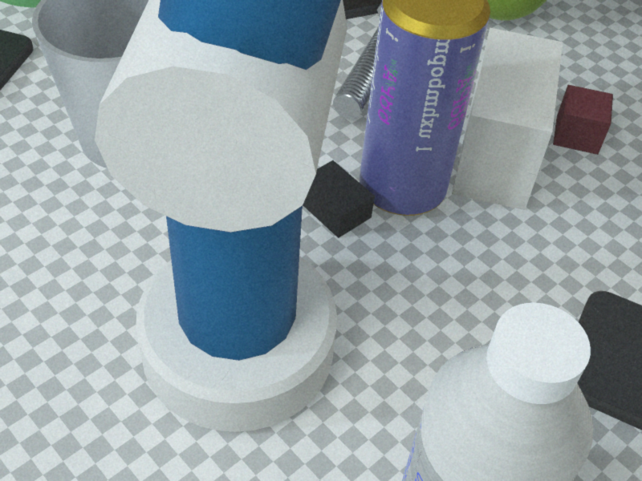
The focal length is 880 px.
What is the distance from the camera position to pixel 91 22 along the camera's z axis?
51.0 cm

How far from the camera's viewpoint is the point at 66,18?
0.497 meters

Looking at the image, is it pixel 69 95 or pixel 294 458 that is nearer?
pixel 294 458

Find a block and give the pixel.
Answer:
[509, 119]

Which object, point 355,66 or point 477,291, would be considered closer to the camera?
point 477,291

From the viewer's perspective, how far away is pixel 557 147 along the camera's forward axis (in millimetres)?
558

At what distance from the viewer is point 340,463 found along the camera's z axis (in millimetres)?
411

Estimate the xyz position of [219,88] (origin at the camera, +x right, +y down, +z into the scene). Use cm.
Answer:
(-3.1, -4.6, 26.4)

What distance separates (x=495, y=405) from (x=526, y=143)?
0.765ft

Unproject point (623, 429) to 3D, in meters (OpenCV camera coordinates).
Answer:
(0.149, 0.093, 0.431)

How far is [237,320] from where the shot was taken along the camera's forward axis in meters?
0.378

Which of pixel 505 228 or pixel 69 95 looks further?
pixel 505 228

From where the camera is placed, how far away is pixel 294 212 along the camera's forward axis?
34.9 cm

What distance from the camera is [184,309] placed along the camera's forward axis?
391mm

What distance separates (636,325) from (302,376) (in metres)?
0.186

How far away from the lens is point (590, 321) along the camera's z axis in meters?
0.462

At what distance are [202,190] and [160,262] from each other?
0.190 metres

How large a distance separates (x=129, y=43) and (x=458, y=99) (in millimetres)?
204
